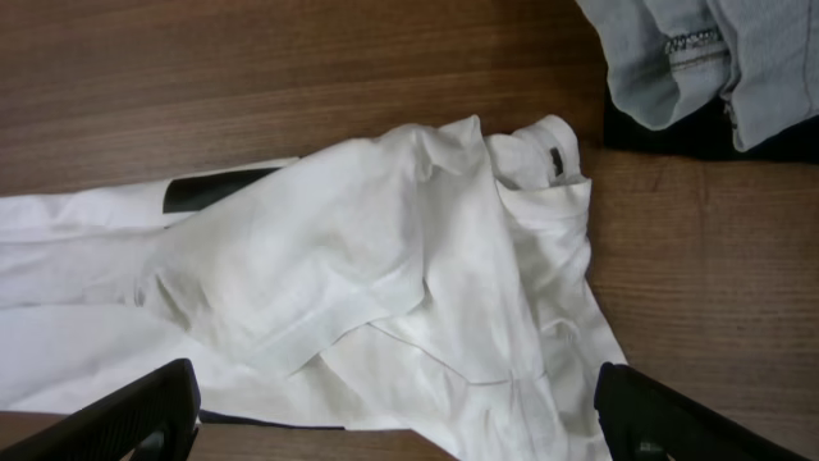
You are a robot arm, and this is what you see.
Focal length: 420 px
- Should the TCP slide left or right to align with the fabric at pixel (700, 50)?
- Right.
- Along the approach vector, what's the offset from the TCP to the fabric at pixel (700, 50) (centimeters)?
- 9.3cm.
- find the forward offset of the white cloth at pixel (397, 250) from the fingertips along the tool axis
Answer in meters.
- 0.081m.
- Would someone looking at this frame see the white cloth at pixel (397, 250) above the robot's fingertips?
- Yes.
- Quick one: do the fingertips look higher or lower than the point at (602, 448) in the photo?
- Higher.
